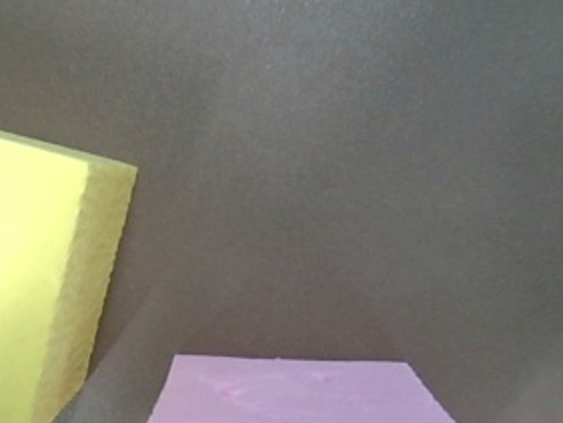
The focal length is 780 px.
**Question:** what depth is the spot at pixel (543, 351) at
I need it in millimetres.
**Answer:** Around 207 mm

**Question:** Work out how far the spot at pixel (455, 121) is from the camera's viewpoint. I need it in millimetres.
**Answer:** Around 204 mm

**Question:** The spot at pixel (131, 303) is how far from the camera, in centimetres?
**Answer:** Around 20.3 cm

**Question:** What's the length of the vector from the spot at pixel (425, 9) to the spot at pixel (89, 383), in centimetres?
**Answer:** Around 13.0 cm

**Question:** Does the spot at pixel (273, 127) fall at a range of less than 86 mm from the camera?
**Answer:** Nope

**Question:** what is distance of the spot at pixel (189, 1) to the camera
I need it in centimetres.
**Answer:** Around 20.1 cm

